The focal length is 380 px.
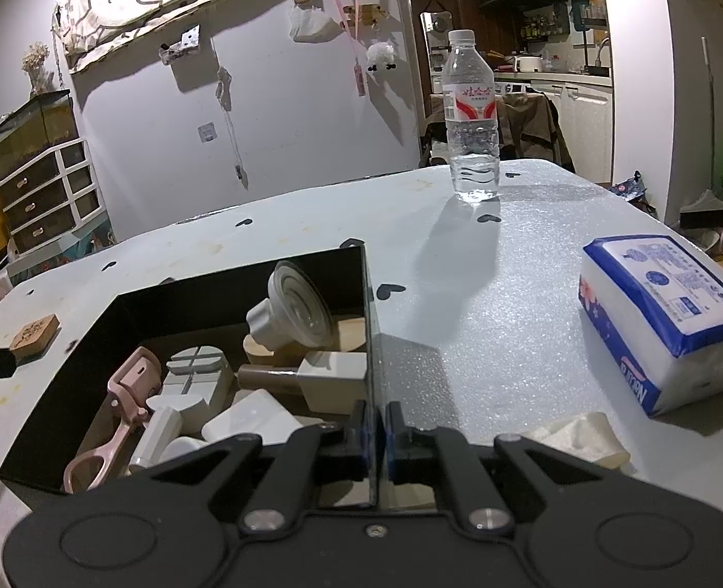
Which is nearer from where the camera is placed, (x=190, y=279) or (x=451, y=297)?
(x=190, y=279)

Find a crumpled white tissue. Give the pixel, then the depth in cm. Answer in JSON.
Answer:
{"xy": [583, 436], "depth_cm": 15.3}

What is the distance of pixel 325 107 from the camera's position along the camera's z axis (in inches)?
42.59

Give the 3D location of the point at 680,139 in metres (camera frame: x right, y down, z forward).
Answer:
(1.270, -0.652, 1.053)

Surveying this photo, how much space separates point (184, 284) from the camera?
25.0 centimetres

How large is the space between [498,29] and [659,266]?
3465mm

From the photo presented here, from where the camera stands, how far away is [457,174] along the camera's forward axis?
1.525 feet

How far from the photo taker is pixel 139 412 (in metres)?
0.205

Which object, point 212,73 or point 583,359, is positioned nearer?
point 583,359

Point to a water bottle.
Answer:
(471, 117)

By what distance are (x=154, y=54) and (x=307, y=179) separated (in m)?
0.690

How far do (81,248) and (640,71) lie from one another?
7.371 feet

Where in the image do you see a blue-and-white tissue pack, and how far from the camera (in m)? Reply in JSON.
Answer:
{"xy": [670, 329], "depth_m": 0.145}

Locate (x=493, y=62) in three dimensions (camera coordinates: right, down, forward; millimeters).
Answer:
(1055, -1930, 2609)

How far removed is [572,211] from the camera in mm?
401

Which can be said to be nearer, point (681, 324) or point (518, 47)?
point (681, 324)

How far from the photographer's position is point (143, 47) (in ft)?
2.935

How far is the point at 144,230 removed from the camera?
1.212m

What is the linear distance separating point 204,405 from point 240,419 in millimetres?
43

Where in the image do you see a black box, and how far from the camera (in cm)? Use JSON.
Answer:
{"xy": [248, 277], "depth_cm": 24.8}

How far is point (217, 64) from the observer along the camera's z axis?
974 mm
